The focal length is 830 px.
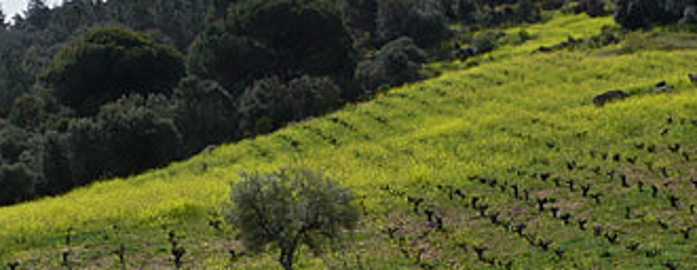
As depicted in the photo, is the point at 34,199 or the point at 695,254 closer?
the point at 695,254

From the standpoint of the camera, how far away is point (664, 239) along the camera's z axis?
3236 cm

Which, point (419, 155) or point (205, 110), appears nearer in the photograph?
point (419, 155)

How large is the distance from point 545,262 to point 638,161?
1546 cm

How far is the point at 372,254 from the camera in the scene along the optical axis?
121 ft

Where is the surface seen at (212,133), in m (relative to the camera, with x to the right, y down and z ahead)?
(-12.61, 0.01, 82.60)

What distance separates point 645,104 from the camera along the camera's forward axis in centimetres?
5652

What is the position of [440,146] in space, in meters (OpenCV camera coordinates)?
(6.31, 0.78, 56.31)

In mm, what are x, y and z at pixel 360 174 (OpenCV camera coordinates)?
(843, 2477, 52843)

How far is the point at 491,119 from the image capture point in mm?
61569

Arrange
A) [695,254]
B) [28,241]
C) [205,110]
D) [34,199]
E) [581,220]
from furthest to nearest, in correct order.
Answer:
[205,110], [34,199], [28,241], [581,220], [695,254]

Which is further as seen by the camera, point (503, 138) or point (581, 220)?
point (503, 138)

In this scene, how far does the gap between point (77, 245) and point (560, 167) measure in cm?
2598

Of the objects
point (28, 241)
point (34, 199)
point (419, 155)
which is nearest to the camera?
point (28, 241)

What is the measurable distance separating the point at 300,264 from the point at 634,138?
23793mm

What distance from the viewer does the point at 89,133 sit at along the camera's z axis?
70.0m

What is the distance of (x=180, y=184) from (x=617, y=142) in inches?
1101

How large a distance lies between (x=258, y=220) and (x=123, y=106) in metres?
50.3

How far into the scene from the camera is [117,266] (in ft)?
131

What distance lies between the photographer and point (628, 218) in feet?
118

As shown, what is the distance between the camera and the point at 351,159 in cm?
5768

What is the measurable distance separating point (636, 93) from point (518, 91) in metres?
11.9

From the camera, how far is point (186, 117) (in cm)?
8140
